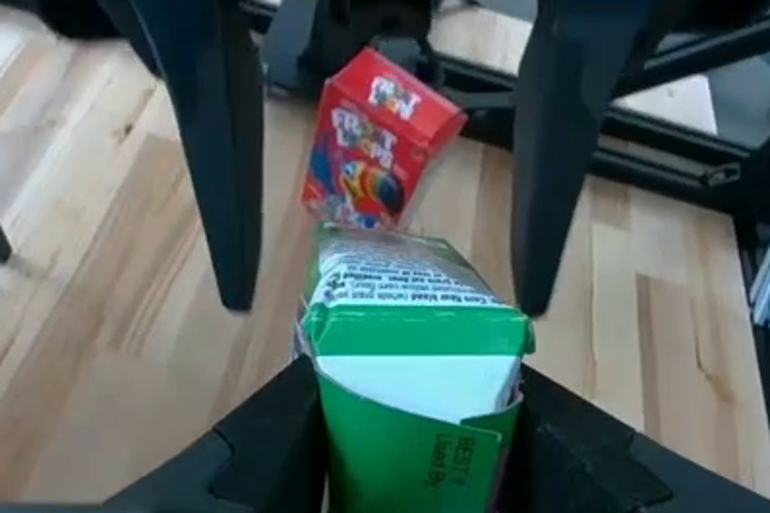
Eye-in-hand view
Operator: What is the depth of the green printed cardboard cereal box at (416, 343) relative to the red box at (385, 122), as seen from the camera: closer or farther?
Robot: closer
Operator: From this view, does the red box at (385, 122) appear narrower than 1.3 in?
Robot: no
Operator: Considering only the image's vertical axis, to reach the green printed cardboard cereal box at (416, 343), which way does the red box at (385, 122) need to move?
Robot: down
